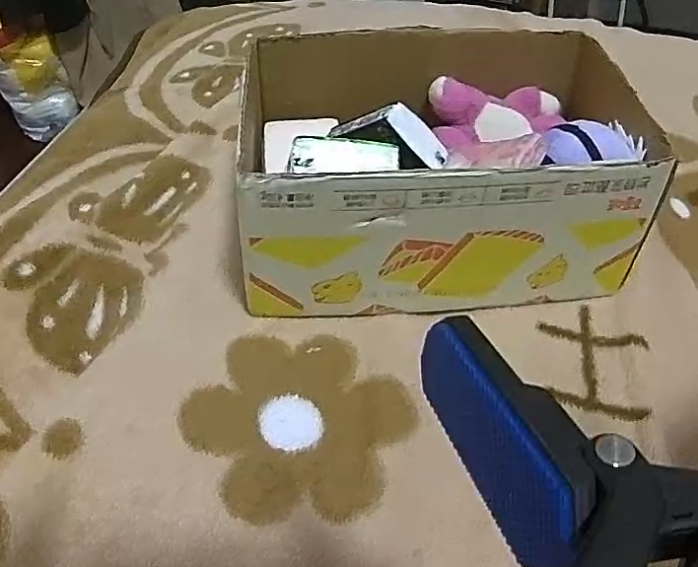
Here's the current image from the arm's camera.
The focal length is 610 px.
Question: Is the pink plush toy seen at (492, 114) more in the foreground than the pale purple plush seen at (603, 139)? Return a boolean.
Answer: false

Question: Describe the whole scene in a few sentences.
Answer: An open cardboard box sits on a tan blanket patterned with brown flowers and other shapes. Inside it are a pink and white plush toy, a round pale purple item and some small box-like items. A black gripper finger with a blue textured pad reaches in from the lower right.

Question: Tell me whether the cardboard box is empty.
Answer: No, the cardboard box has several things in it.

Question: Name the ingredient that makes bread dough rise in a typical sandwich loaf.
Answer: Yeast

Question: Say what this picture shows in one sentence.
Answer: The picture shows a cardboard box holding soft toys and small boxes on a patterned blanket, with part of a gripper in front of it.

